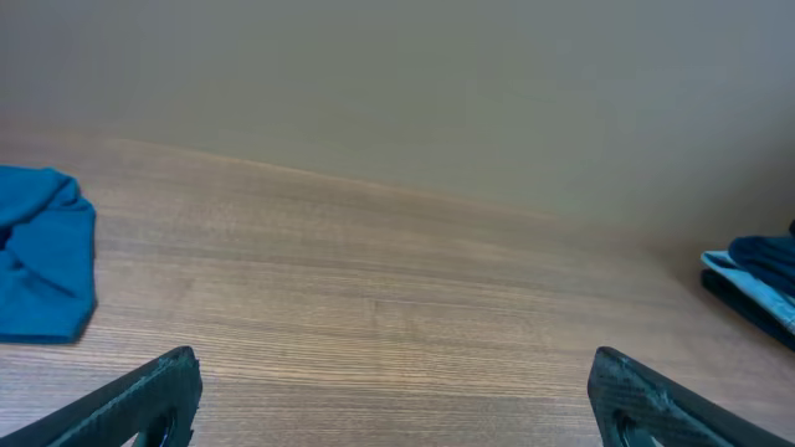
In this picture, the blue cloth at 47,215 is left of the gripper or right?

Left

What's the approach distance from the fingertips to the blue cloth at 47,215, in millimetres?

252 millimeters

